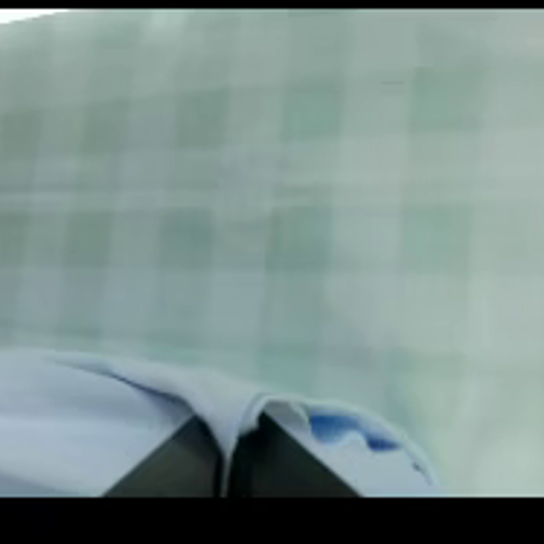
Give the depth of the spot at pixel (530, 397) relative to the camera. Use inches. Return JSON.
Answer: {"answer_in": 13.6}
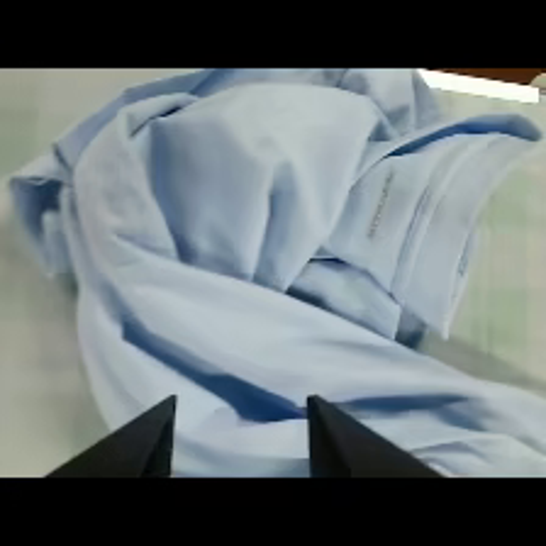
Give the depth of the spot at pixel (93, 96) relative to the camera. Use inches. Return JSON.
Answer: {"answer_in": 12.7}
